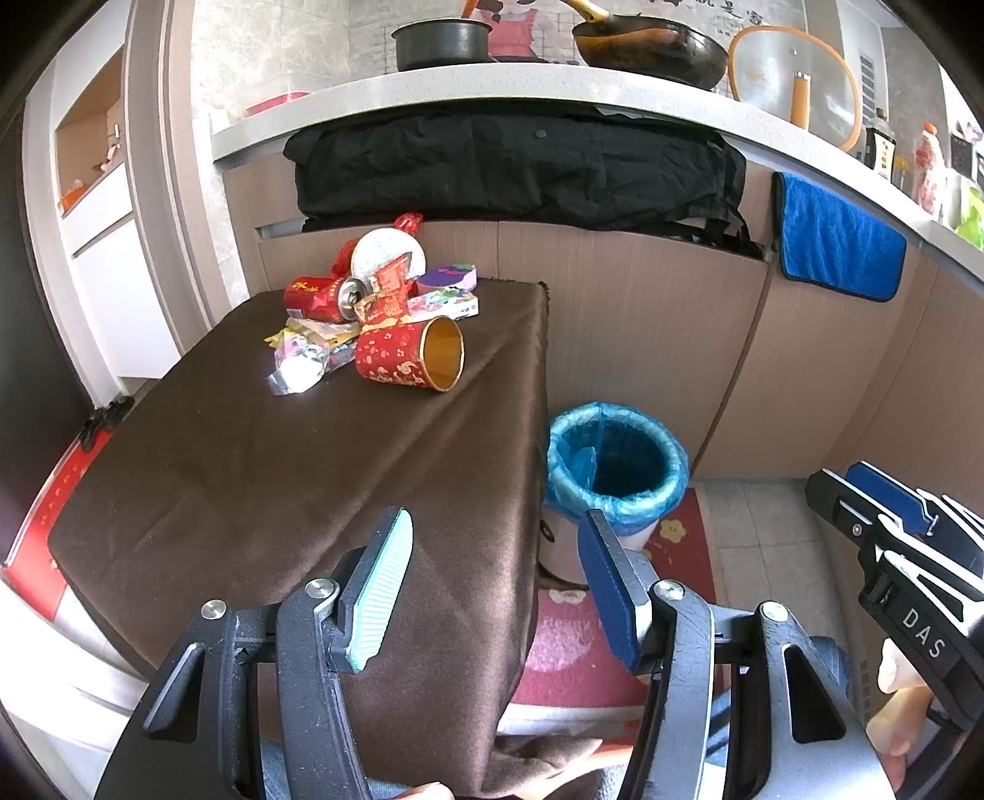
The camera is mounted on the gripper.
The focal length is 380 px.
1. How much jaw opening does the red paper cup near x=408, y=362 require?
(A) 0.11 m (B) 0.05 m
(B)
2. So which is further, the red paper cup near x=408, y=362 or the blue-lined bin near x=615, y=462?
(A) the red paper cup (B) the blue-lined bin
(B)
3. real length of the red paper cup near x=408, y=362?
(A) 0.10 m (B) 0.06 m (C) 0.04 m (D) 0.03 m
(A)
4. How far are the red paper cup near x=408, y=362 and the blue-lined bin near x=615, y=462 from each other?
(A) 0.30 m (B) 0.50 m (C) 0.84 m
(B)
